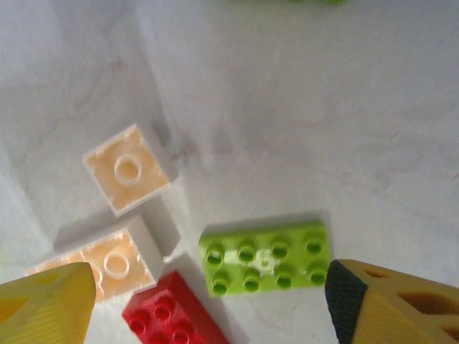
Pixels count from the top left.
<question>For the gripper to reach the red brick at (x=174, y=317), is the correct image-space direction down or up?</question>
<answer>down</answer>
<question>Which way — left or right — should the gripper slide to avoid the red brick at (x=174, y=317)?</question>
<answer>right</answer>
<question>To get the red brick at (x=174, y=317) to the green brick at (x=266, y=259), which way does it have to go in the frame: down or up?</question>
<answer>up</answer>
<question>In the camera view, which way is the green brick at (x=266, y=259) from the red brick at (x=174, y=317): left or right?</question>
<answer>right</answer>
